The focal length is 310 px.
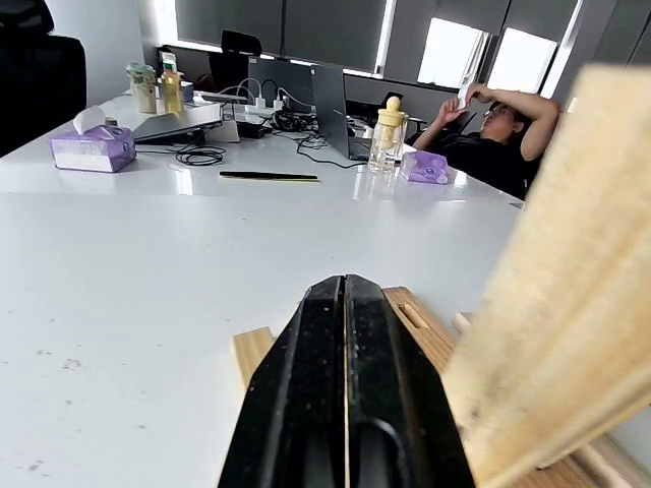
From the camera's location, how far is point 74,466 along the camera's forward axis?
7.25 inches

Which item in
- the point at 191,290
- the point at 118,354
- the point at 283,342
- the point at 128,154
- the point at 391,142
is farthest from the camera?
the point at 391,142

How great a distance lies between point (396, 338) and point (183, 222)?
472mm

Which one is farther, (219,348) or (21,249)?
(21,249)

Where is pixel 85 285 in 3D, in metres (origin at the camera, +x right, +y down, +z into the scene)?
(-0.257, 0.021, 0.317)

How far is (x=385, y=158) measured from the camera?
86.1 centimetres

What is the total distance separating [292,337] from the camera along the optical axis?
0.224 ft

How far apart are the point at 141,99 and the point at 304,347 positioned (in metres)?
1.315

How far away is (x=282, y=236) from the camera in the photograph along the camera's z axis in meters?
0.469

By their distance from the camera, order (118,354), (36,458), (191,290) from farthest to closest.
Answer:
(191,290)
(118,354)
(36,458)

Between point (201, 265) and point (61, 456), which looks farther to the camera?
point (201, 265)

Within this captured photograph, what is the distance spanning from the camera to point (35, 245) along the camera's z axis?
36.0cm

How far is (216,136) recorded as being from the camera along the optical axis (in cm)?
88.2

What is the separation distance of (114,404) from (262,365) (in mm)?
226

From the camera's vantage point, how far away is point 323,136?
1105 mm

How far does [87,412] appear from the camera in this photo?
0.697 ft

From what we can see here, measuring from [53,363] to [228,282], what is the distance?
6.32 inches

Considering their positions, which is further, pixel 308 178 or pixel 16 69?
pixel 16 69

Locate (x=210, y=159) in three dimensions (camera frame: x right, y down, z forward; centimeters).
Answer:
(-30.4, -25.2, 74.1)

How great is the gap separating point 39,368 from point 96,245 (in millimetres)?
190

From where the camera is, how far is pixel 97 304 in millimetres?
297

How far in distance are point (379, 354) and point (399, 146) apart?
885 mm

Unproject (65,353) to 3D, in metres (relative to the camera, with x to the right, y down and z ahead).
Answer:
(-0.218, 0.072, 0.248)
